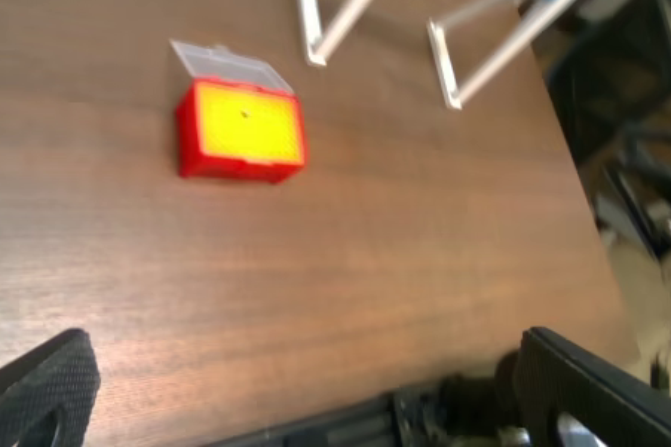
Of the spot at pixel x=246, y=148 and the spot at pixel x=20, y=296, the spot at pixel x=20, y=296 is lower.
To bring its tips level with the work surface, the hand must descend 352 millimetres.
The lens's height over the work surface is 437 millimetres.
